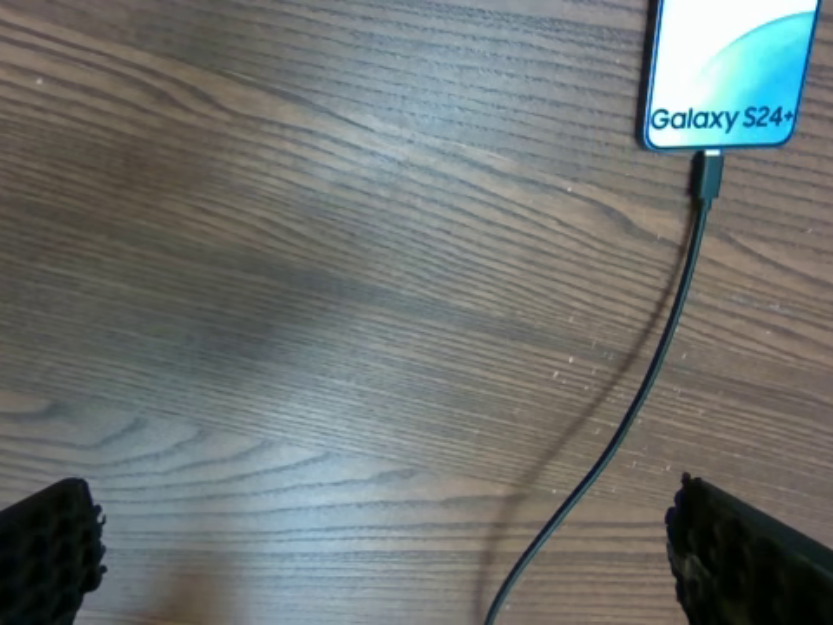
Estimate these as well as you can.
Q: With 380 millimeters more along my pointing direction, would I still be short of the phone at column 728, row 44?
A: Nope.
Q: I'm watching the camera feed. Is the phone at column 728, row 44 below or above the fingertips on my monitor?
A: Above.
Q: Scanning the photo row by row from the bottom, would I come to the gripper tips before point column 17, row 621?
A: Nope.
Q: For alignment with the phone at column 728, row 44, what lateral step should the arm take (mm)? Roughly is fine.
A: right: 157
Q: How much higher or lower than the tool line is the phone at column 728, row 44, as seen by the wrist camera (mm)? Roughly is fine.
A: up: 71
